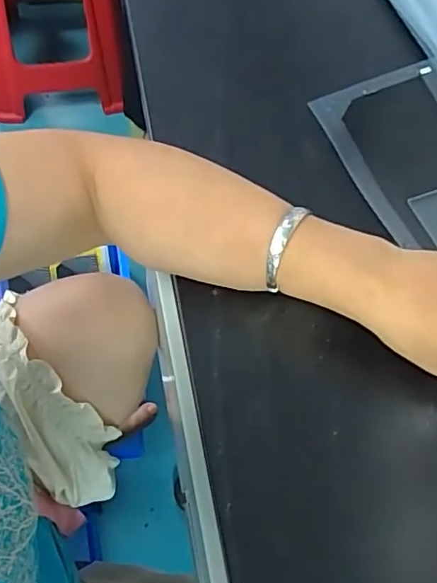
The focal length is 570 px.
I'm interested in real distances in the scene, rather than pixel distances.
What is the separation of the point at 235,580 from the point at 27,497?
152mm

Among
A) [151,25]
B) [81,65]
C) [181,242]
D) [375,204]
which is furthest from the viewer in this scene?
[81,65]

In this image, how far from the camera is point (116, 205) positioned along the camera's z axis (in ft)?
1.250

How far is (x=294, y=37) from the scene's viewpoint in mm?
512

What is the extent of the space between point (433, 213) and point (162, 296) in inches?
8.70

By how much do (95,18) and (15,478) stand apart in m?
1.060

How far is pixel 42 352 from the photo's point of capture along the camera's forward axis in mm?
481

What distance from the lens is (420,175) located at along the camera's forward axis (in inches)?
18.41

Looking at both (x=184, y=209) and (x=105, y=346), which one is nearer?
(x=184, y=209)

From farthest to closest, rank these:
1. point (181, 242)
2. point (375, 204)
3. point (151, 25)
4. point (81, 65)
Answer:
point (81, 65)
point (151, 25)
point (375, 204)
point (181, 242)

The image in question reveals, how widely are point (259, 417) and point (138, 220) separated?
15.5 centimetres

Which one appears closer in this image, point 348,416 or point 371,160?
point 348,416

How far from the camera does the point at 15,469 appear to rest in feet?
1.198

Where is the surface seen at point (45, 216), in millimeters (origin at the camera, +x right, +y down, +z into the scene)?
(-116, -48, 374)

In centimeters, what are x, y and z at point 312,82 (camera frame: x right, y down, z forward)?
(7.4, -16.7, 48.7)

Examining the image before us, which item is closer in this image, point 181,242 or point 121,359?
point 181,242

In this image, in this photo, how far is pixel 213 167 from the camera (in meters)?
0.392

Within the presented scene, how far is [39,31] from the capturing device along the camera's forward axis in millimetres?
1507

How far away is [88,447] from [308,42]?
406 mm

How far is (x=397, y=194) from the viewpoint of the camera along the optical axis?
1.499 ft

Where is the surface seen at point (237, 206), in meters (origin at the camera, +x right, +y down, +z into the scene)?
(0.011, -0.054, 0.381)

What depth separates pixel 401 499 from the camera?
1.188 feet
